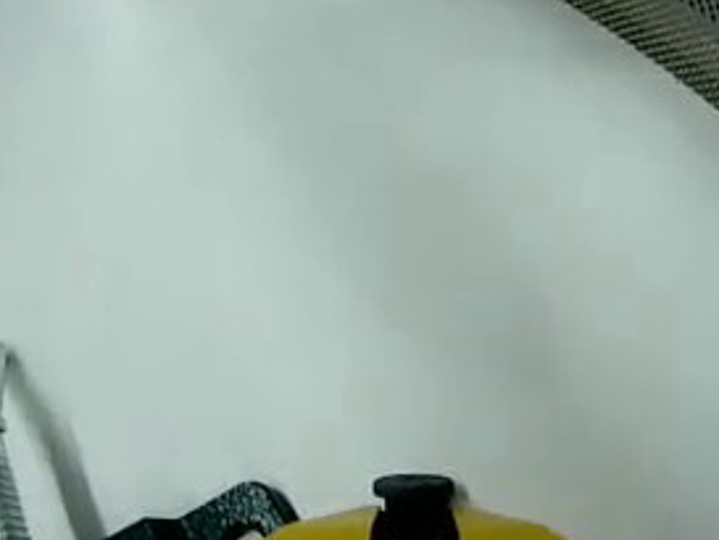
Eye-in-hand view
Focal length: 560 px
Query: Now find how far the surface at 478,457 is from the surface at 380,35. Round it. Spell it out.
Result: Seventeen centimetres.
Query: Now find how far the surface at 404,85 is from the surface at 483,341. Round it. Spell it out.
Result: Eleven centimetres.
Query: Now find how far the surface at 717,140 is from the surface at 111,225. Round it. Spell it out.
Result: Twenty-two centimetres.
